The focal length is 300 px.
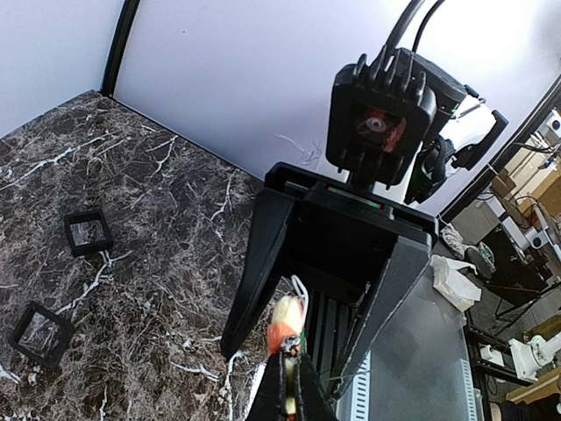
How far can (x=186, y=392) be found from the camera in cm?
33.6

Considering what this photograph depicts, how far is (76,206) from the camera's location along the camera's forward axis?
0.437 metres

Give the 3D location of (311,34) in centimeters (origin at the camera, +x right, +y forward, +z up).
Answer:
(7.5, 57.6, 37.7)

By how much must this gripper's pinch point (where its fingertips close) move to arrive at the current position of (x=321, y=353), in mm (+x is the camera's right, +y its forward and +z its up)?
(74, 385, -198)

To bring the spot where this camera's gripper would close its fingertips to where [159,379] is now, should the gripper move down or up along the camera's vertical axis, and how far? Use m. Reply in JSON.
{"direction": "down", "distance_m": 0.170}

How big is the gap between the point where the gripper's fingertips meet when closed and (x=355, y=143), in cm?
9.2

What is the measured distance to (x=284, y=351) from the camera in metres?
0.086

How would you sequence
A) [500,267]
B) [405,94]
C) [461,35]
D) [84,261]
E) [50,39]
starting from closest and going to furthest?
[405,94]
[84,261]
[50,39]
[461,35]
[500,267]

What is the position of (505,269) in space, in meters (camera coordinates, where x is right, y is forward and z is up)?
(2.547, 2.637, -0.681)

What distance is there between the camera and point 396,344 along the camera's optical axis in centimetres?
56.7

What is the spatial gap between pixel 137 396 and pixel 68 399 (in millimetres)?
90

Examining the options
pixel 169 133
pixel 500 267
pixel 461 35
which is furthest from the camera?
pixel 500 267

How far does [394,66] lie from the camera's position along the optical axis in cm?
8.9

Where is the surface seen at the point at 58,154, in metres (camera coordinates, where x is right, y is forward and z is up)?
(-0.434, 0.481, 0.106)

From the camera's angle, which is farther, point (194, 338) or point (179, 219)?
point (179, 219)

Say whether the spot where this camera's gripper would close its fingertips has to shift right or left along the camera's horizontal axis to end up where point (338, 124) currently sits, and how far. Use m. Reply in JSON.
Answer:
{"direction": "right", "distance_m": 0.022}

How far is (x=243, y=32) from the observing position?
601mm

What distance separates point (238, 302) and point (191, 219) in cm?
45.8

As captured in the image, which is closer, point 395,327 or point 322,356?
point 322,356

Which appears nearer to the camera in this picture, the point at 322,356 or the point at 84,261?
the point at 84,261

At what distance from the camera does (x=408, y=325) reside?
625 millimetres

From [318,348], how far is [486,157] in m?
0.620

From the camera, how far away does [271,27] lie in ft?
1.915

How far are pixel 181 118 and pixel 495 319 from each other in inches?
132.56

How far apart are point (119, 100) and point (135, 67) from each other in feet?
0.390

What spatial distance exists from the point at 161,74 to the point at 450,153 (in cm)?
70.3

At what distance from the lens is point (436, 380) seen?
1.769 ft
